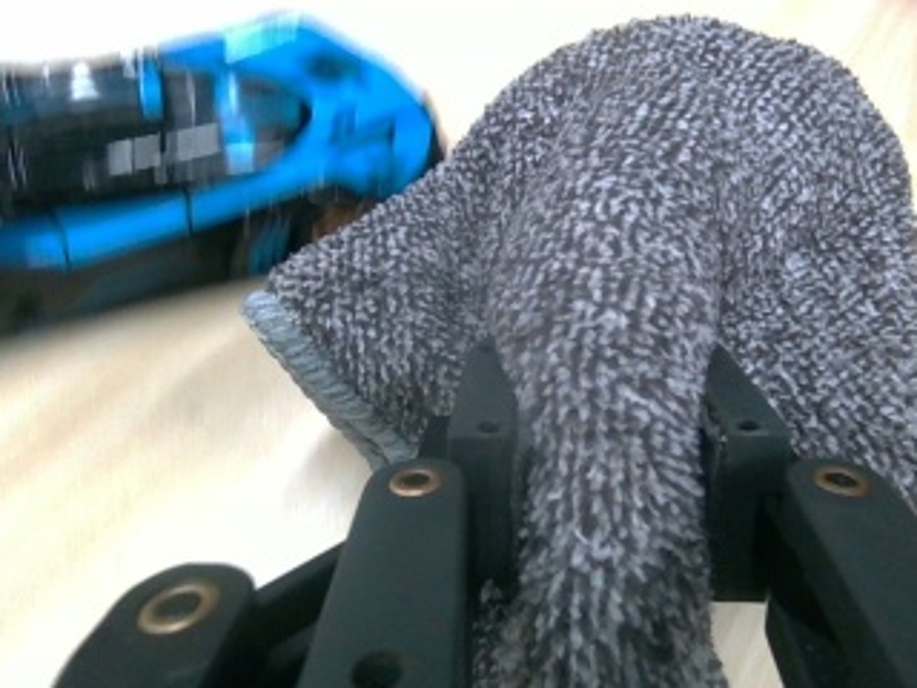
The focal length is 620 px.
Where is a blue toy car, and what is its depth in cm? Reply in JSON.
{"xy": [138, 173], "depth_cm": 13.7}
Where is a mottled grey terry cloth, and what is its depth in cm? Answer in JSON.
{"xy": [660, 213], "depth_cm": 9.1}
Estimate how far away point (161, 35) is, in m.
0.20
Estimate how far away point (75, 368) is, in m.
0.14
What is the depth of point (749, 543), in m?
0.08
